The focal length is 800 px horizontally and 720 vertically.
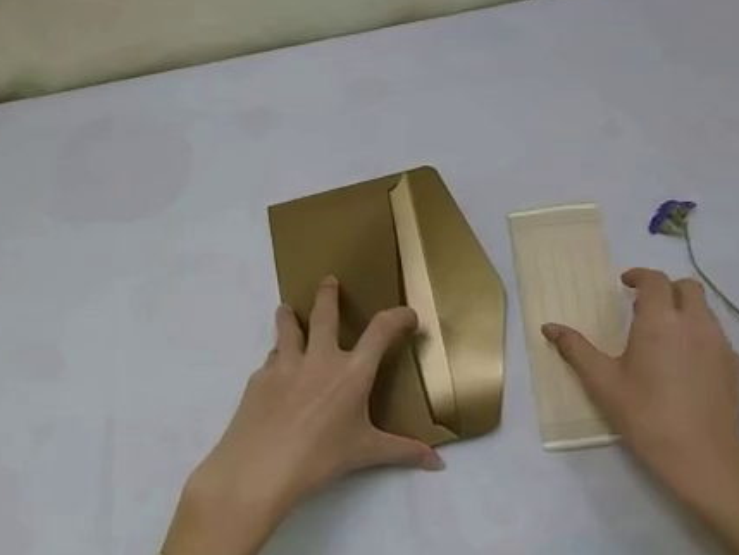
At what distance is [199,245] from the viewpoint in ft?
2.02

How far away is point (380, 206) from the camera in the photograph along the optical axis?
58.6cm

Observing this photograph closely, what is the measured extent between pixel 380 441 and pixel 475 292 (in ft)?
0.43

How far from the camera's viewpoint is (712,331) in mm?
425

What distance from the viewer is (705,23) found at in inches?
23.76

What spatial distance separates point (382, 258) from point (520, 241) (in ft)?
0.32

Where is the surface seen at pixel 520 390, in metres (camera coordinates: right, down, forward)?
(0.101, 0.083, 0.530)

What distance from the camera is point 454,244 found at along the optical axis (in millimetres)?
565

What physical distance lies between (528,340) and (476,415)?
0.215 ft

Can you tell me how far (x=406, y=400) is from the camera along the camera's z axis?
522 millimetres

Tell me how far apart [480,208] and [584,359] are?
0.16m

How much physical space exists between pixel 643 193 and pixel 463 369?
189mm

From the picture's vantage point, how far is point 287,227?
605 millimetres

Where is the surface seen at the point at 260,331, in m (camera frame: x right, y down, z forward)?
(-0.076, 0.042, 0.584)

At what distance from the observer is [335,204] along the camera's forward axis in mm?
599

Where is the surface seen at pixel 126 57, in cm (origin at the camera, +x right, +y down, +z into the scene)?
(-20.3, -20.6, 68.9)

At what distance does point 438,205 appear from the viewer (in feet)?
1.88
